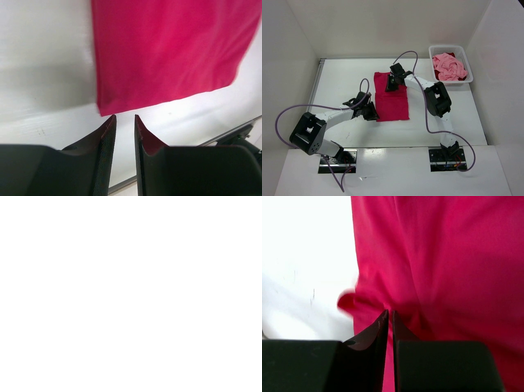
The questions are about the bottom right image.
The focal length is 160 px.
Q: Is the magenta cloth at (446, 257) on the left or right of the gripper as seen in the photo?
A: Right.
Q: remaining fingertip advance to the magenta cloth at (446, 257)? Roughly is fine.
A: Approx. 19mm.
